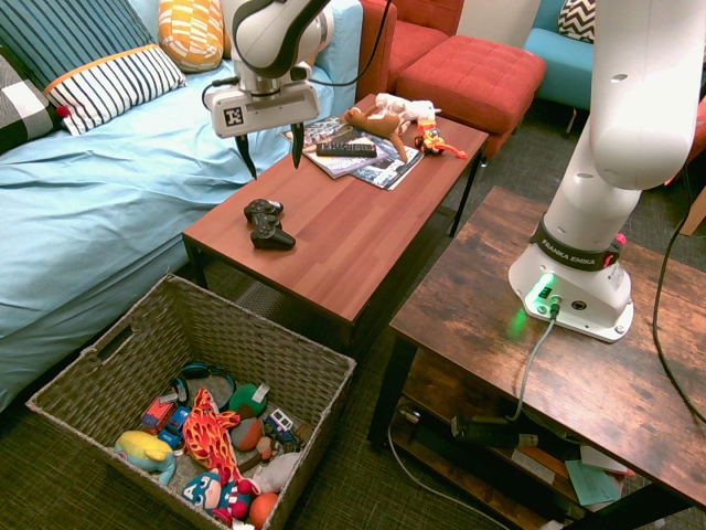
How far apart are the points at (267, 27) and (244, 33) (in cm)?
3.6
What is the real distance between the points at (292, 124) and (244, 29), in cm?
25.3
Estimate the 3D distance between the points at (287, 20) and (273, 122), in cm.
25.2
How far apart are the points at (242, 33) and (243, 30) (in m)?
0.004
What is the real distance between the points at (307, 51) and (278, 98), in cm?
16.3
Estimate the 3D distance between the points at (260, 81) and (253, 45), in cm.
14.0
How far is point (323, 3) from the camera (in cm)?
53.9
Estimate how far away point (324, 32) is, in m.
0.656
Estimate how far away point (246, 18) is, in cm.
57.1
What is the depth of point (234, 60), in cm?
72.1
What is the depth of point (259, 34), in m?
0.572
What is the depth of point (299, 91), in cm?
78.3
